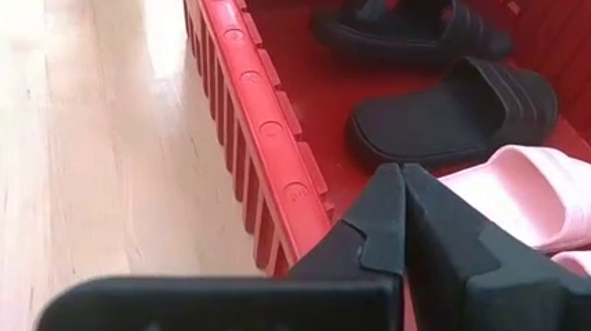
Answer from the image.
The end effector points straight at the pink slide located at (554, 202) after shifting 15.5 centimetres to the right and 15.4 centimetres down.
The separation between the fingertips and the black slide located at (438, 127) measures 35.0 centimetres.
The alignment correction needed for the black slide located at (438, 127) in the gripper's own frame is 6.3 centimetres to the right and 11.6 centimetres down.
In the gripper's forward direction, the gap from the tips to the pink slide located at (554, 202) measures 24.4 centimetres.
